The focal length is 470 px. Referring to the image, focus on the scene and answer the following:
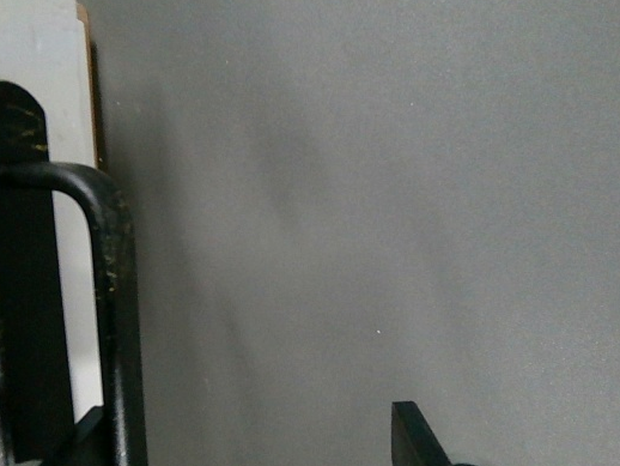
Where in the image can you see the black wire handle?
[117, 325]

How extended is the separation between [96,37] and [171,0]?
52 mm

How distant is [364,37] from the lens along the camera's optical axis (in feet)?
0.827

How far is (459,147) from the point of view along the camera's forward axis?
9.98 inches

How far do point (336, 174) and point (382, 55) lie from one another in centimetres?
6.6

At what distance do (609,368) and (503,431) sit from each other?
68mm

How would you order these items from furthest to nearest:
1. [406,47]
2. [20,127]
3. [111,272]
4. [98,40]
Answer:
1. [98,40]
2. [406,47]
3. [20,127]
4. [111,272]

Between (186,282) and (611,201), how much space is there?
24.2 centimetres

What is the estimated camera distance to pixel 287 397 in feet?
0.955

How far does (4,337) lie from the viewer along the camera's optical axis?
13.6cm

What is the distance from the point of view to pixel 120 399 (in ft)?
0.414

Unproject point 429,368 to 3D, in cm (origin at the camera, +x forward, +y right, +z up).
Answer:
(27.5, 7.1, -8.0)

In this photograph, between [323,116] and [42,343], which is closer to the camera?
[42,343]

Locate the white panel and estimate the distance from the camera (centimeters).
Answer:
(20, 37), 14.7 centimeters

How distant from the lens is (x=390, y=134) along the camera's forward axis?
10.15 inches

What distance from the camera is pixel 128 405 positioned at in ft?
0.421

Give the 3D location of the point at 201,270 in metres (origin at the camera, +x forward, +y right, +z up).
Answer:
(0.286, -0.068, -0.023)

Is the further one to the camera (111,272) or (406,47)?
(406,47)

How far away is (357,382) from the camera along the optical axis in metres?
0.283
